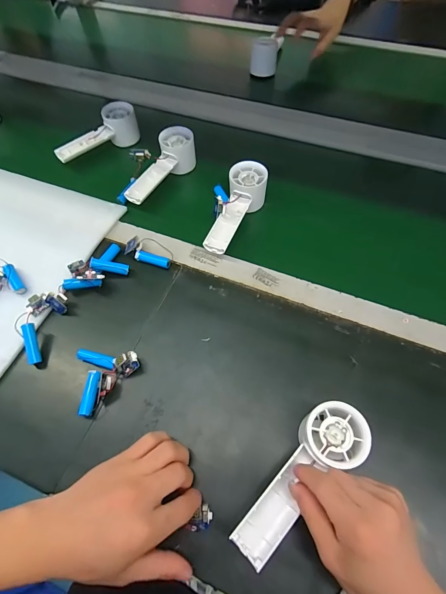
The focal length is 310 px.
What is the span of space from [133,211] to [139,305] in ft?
0.591

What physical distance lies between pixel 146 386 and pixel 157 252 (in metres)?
0.190

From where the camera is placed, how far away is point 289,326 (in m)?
0.392

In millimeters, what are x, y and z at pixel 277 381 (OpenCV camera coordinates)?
(63, 98, 363)

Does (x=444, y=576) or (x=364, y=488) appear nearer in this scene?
(x=364, y=488)

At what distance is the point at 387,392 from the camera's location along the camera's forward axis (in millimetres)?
355

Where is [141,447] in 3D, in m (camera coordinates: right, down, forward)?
(-0.075, 0.138, 0.287)

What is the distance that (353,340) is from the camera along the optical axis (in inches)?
15.11

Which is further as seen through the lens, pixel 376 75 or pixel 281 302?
pixel 376 75

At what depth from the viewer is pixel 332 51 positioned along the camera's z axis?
38.67 inches

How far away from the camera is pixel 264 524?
0.287 m

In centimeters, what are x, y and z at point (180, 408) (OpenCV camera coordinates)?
(-4.9, 12.7, 35.8)

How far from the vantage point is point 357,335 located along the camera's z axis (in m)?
0.387

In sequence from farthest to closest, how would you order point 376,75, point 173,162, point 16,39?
1. point 16,39
2. point 376,75
3. point 173,162

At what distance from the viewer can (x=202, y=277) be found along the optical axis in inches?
17.29

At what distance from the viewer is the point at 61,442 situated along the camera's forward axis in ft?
1.131

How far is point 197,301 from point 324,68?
102.3cm

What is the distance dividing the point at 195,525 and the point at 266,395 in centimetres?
14.2

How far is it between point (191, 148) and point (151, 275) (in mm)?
242

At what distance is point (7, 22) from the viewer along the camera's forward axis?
1.451 meters

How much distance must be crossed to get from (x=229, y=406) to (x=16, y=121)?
0.807 m

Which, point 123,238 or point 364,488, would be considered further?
point 123,238

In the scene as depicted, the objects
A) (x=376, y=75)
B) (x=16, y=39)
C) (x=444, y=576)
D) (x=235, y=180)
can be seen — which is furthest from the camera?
(x=16, y=39)
